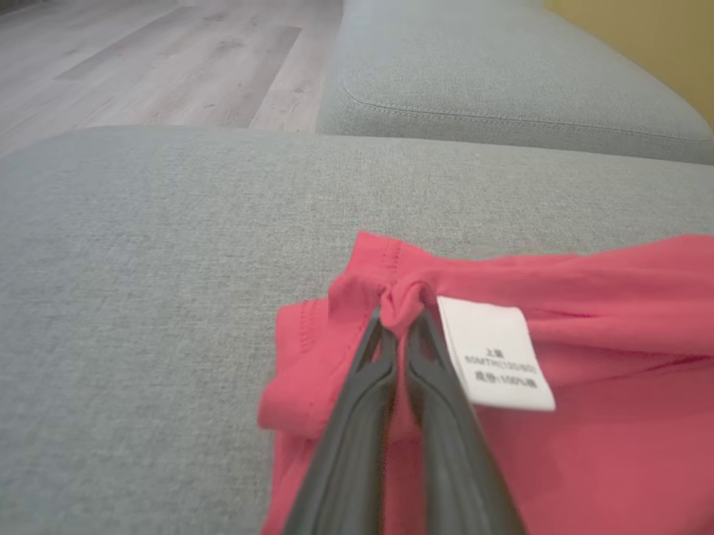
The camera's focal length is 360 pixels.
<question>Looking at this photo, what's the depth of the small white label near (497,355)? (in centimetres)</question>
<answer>It's 8.7 centimetres away.</answer>
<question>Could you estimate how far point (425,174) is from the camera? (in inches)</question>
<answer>Somewhere near 9.3 inches.</answer>
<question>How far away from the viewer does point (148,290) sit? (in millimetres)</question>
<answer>160 millimetres from the camera.</answer>
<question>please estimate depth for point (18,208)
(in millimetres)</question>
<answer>Point (18,208) sits about 211 millimetres away.</answer>
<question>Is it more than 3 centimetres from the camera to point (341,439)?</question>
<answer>yes</answer>
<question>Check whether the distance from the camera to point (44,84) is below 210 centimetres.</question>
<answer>yes</answer>
